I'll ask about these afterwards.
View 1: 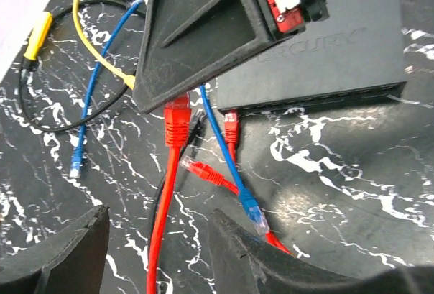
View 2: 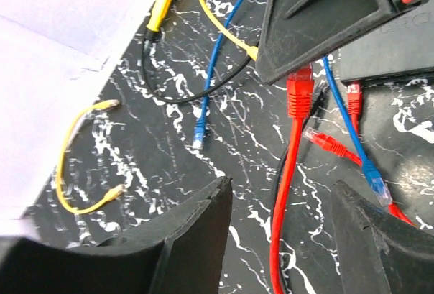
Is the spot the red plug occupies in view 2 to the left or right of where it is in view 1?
Right.
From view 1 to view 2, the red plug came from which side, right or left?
Left.
